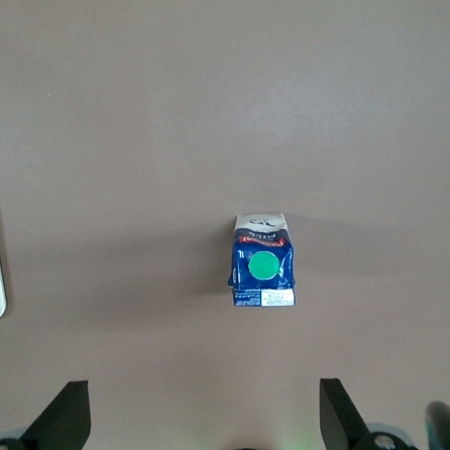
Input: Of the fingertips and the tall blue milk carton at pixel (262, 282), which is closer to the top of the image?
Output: The tall blue milk carton at pixel (262, 282).
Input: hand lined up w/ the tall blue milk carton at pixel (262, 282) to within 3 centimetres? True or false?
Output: False.
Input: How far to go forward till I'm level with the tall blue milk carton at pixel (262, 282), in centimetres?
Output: 28.0
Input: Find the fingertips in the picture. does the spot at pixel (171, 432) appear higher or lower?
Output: Lower.
